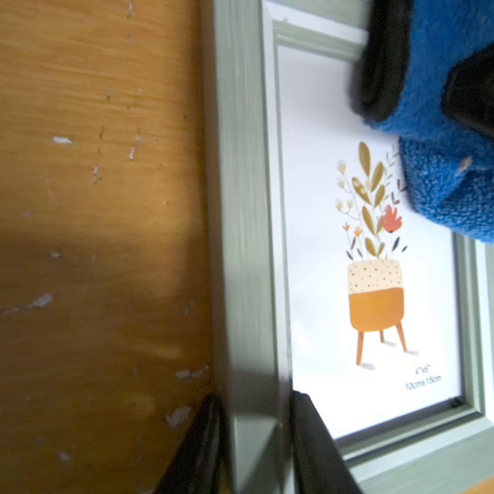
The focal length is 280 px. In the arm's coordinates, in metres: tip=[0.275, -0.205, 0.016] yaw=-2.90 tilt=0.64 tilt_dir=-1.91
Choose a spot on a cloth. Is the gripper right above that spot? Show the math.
Cloth: pixel (445, 180)
Where the gripper would land: (245, 402)
Gap right in the picture ≈ 0.081 m
Gap up in the picture ≈ 0.076 m
Picture right, in the arm's axes = (cos(yaw), sin(yaw)) = (cos(-2.90), sin(-2.90)) = (-0.971, -0.239)
Picture up, in the arm's axes = (-sin(yaw), cos(yaw)) = (0.239, -0.971)
Move = gap right × picture right + gap up × picture up = 0.081 × (-0.971, -0.239) + 0.076 × (0.239, -0.971) = (-0.060, -0.093) m
Target = tip + move = (0.275, -0.205) + (-0.060, -0.093) = (0.215, -0.298) m
Distance to move = √((-0.060)² + (-0.093)²) = 0.111 m
Lined up (within 0.02 m)? 0.111 ≥ 0.02, so no
